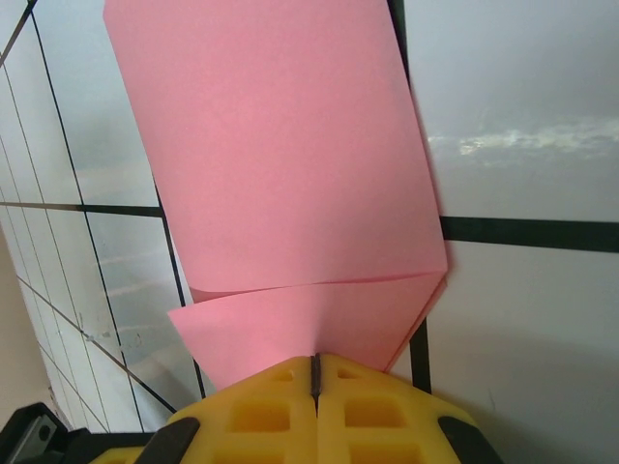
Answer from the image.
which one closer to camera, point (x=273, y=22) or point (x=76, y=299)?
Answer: point (x=273, y=22)
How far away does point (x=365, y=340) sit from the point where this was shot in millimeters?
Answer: 81
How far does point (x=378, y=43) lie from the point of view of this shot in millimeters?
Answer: 63
